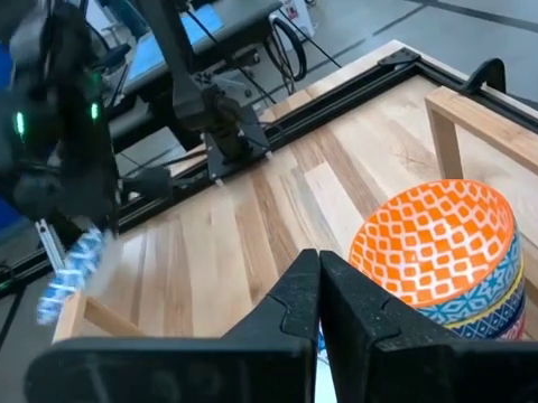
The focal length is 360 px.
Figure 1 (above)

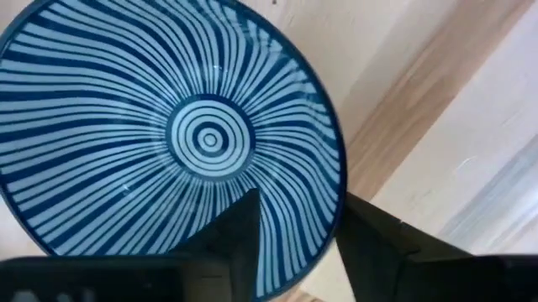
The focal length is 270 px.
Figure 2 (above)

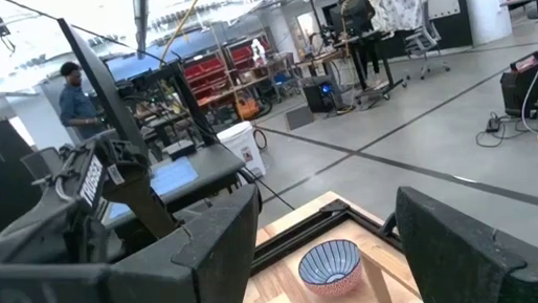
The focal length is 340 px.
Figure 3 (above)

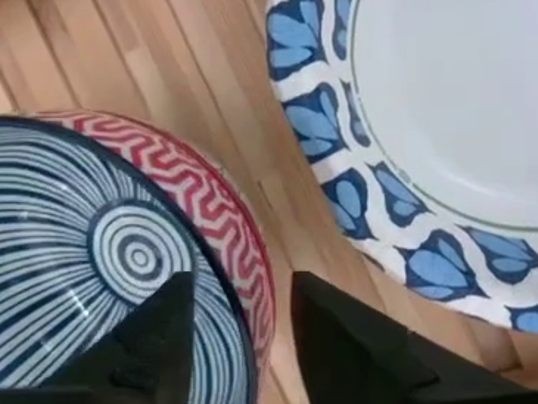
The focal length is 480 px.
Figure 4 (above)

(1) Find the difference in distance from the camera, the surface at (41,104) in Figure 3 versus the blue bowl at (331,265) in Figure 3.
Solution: roughly 4.173 metres
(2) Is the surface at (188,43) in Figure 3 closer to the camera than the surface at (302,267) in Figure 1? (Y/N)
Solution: N
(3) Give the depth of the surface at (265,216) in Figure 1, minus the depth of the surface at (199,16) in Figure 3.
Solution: -4.981 metres
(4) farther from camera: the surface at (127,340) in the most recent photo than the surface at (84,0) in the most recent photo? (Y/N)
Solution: N
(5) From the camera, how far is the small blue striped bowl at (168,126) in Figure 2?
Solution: roughly 0.133 metres
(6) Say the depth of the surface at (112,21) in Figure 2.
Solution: roughly 0.102 metres
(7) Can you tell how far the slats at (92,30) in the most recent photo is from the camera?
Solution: roughly 0.181 metres
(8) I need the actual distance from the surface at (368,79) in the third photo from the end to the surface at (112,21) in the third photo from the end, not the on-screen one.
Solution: roughly 0.105 metres
